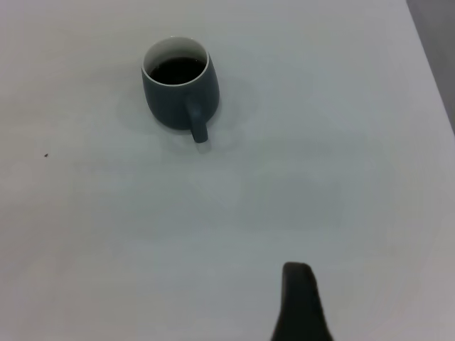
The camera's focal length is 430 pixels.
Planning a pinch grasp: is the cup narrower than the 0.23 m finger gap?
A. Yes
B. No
A.
